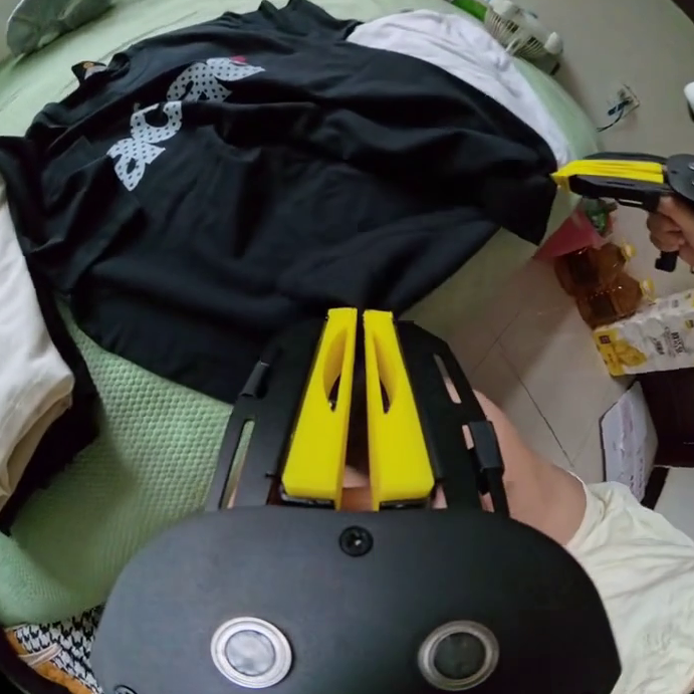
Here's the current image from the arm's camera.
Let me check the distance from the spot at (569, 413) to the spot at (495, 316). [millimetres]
Approx. 592 mm

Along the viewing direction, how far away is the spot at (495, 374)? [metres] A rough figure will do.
Approx. 0.88 m

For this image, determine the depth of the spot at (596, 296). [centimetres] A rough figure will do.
Approx. 92 cm

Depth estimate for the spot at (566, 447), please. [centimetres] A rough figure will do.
Approx. 95 cm

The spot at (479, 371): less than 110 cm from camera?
Yes

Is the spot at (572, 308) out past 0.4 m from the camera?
Yes

